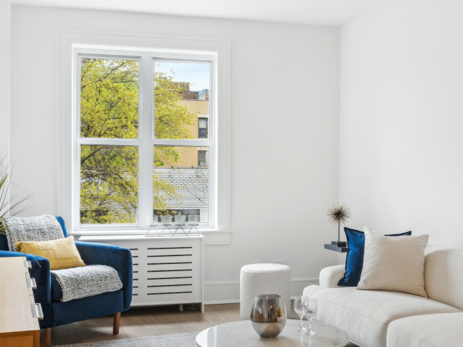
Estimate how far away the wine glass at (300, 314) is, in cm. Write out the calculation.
Opposite edges: (297, 295), (299, 332)
Actual span ≈ 18.8 cm
Span in pixels = sqrt((299 - 297)^2 + (332 - 295)^2) = 37 px
Focal length ≈ 630 px
Distance = focal length * actual span / span in pixels = 630 * 18.8 / 37 = 320.1 cm
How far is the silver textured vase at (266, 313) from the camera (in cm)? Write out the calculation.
Opposite edges: (268, 294), (268, 337)
Actual span ≈ 21.8 cm
Span in pixels = 337 - 294 = 43 px
Distance = focal length * actual span / span in pixels = 630 * 21.8 / 43 = 319.4 cm
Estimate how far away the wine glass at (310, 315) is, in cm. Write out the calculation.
Opposite edges: (310, 297), (311, 335)
Actual span ≈ 19.2 cm
Span in pixels = sqrt((311 - 310)^2 + (335 - 297)^2) = 38 px
Distance = focal length * actual span / span in pixels = 630 * 19.2 / 38 = 318.3 cm
